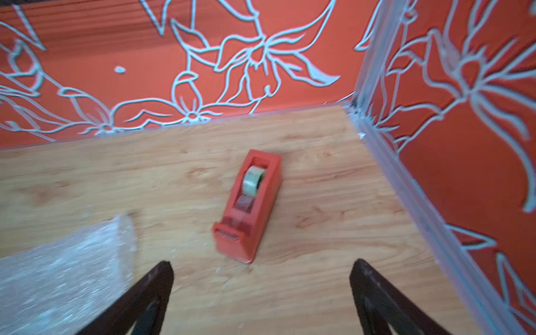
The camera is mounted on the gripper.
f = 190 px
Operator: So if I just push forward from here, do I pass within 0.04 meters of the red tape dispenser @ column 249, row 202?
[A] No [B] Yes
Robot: [A]
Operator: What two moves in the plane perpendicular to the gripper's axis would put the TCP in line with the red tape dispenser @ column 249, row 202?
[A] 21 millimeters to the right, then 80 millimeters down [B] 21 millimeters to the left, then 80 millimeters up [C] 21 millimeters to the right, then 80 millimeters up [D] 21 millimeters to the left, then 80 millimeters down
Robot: [D]
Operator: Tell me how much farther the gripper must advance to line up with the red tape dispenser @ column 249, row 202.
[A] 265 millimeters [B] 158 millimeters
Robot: [B]
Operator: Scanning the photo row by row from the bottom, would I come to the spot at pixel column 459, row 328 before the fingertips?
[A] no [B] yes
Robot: [B]
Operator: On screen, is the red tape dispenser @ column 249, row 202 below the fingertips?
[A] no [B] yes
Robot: [A]
